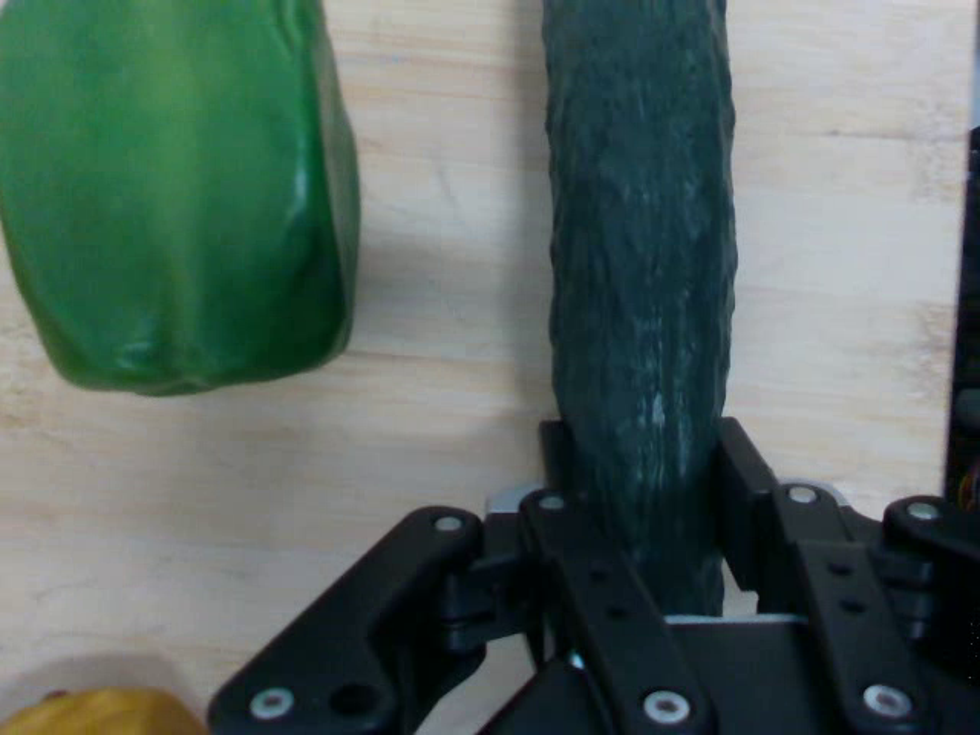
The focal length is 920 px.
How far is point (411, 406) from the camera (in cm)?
21.2
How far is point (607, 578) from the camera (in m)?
0.12
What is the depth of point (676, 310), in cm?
17.4
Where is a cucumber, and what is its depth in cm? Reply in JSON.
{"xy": [640, 274], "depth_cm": 17.4}
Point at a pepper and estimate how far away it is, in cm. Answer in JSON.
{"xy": [169, 199], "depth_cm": 15.9}
